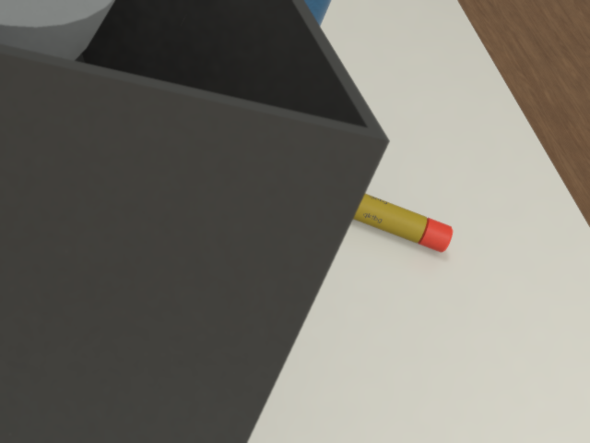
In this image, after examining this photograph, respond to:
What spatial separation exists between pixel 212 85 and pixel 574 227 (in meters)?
0.260

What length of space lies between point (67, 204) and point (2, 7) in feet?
0.237

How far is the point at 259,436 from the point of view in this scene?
473 mm

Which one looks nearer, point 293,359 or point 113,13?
point 293,359

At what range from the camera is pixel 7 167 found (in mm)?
368

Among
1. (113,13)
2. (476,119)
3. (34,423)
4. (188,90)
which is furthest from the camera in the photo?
(476,119)

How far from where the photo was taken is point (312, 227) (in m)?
0.403

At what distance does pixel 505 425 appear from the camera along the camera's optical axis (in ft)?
1.750

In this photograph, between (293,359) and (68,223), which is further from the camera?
(293,359)

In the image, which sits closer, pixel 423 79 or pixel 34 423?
pixel 34 423

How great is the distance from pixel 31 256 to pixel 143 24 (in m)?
0.216

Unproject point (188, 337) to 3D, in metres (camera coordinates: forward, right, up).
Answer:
(0.413, -0.029, -0.032)

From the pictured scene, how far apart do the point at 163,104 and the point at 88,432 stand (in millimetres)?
105

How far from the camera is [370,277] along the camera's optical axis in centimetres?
58.8

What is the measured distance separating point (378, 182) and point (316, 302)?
0.122 m

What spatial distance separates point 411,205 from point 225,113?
291 mm

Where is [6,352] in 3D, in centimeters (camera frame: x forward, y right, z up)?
(39.9, -7.6, -3.4)

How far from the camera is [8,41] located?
421 millimetres

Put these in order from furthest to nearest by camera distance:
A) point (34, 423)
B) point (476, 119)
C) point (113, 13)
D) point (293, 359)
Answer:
point (476, 119), point (113, 13), point (293, 359), point (34, 423)

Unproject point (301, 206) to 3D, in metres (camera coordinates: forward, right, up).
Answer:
(0.398, 0.002, 0.004)

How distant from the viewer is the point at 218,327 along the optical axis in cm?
41.4

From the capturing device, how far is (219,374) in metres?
0.423

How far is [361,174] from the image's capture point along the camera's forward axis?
1.304ft
